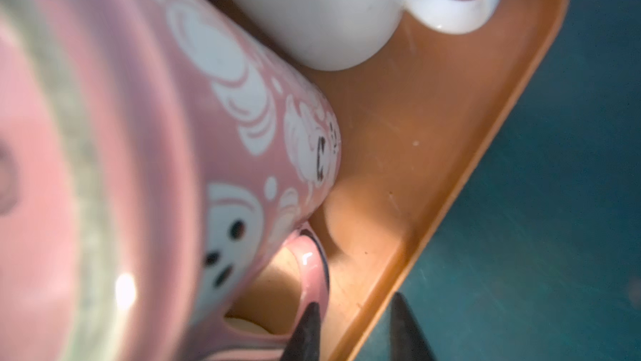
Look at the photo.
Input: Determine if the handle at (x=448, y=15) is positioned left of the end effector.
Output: no
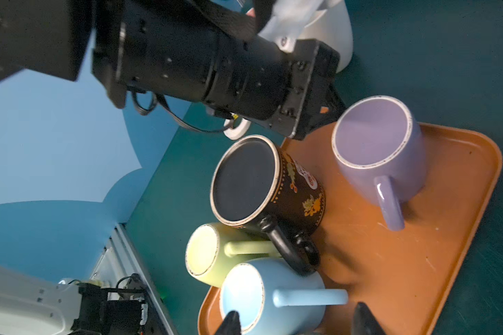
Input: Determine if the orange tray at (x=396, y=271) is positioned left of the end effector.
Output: no
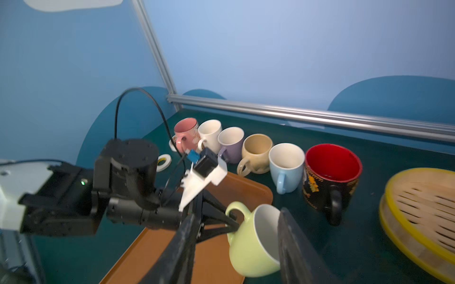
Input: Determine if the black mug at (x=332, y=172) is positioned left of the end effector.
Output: no
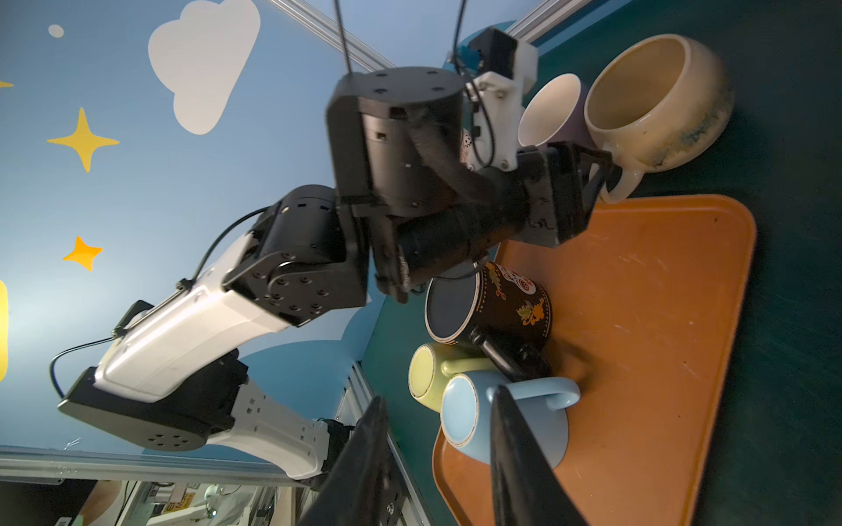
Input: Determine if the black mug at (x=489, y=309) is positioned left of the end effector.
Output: no
